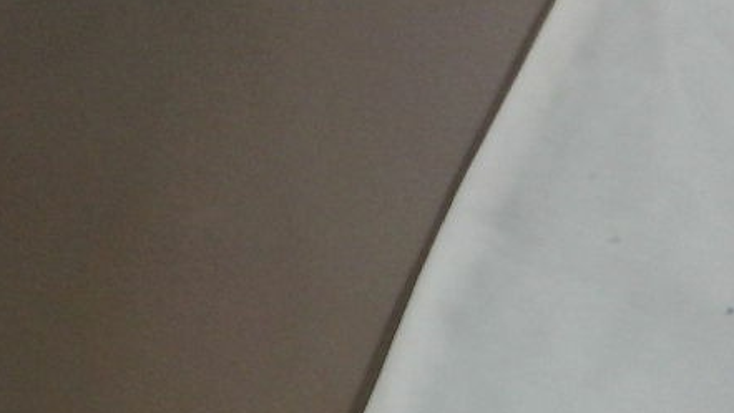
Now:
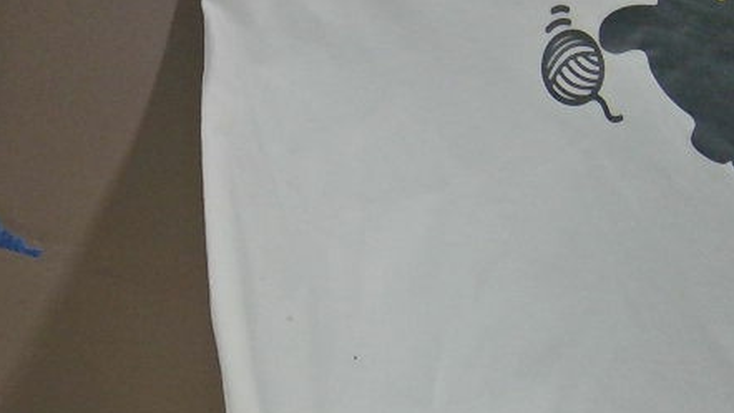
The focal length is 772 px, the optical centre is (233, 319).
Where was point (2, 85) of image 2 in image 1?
[349, 410]
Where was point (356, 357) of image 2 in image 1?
out of view
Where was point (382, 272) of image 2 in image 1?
out of view
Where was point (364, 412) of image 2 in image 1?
out of view
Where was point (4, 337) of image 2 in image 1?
out of view
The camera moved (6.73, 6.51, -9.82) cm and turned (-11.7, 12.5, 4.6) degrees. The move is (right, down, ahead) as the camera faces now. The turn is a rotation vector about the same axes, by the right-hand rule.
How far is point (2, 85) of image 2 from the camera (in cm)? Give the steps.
In image 1: (349, 410)
Lens distortion: small
With the camera's turn undone = (349, 410) rotated by (11.7, -12.5, -4.6) degrees = (180, 248)
Shift in x = 180 - 2 = 178 px
Pixels from centre = 180 - 233 = -53 px
Depth = (focal length × move right - pixels from centre × move ahead) / shift = (772 × 6.73 - (-53) × (-9.82)) / 178 = (5195.56 - 520.46) / 178 = 4675.1 / 178 = 26.3 cm
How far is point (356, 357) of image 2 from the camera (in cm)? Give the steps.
In image 1: out of view, so can't triangulate
Depth by eye ≈ 30.3 cm
